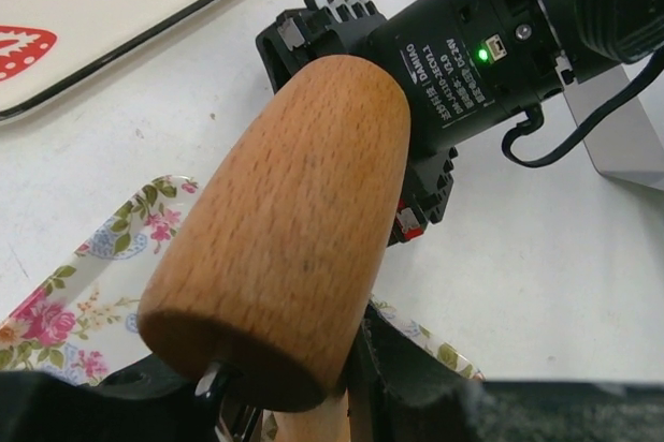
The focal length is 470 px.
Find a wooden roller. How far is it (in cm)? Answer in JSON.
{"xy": [254, 303], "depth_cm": 6.6}
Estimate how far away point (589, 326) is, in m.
0.28
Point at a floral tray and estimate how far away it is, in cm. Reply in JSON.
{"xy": [68, 335], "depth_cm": 22.0}
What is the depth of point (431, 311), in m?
0.26
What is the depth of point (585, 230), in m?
0.31
